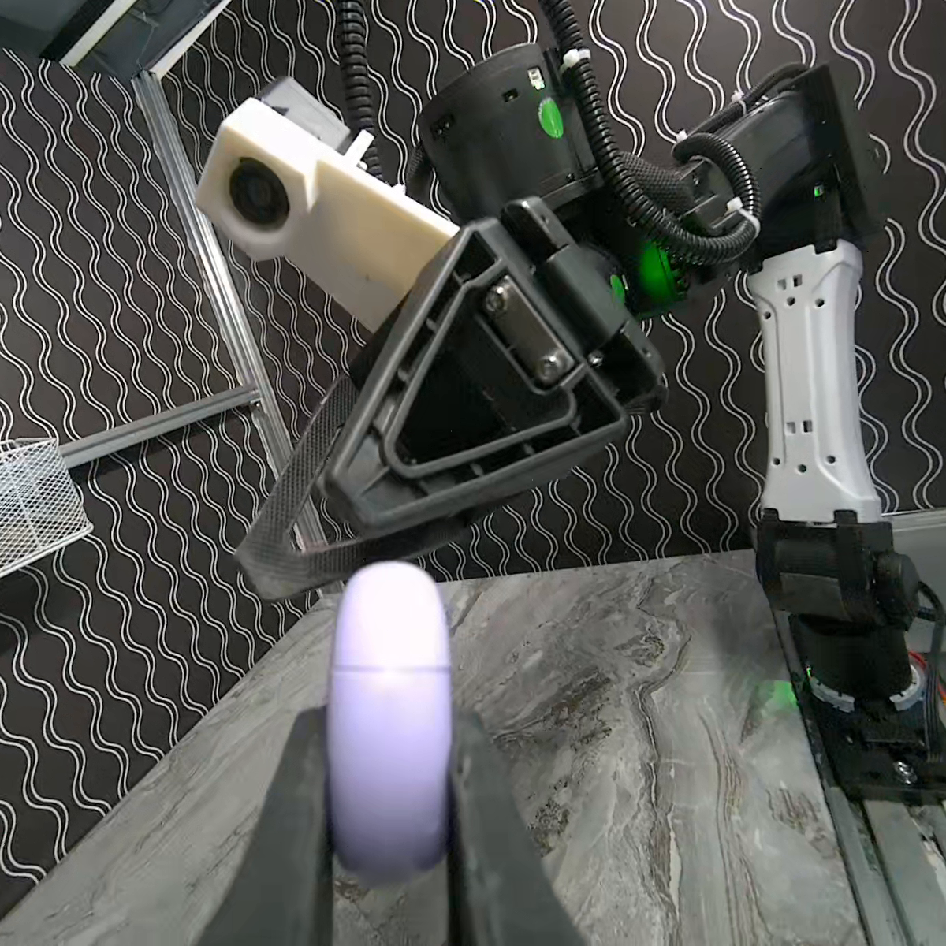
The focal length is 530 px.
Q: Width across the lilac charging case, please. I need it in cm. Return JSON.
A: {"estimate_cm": 1.9}
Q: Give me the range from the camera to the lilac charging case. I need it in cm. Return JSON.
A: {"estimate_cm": 8.3}
